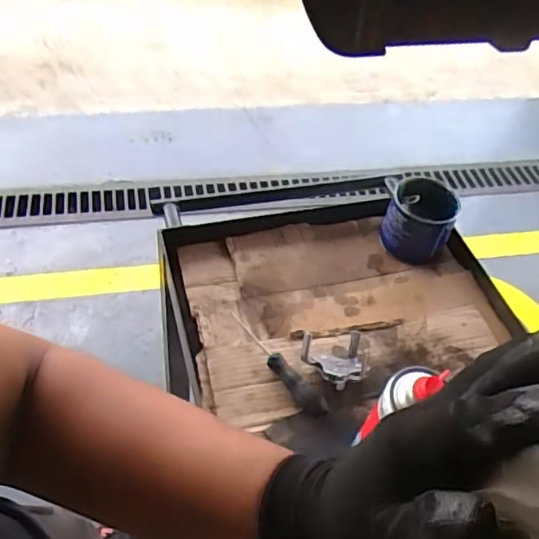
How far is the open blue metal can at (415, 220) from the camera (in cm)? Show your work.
Endpoints: (433, 178), (405, 262)
Actual size ≈ 13.4 cm
Apparent size = √((433 - 405)² + (262 - 178)²) = 89 px
Focal length ≈ 570 px
Distance from the camera = focal length · actual size / apparent size = 570 · 13.4 / 89 = 85.8 cm
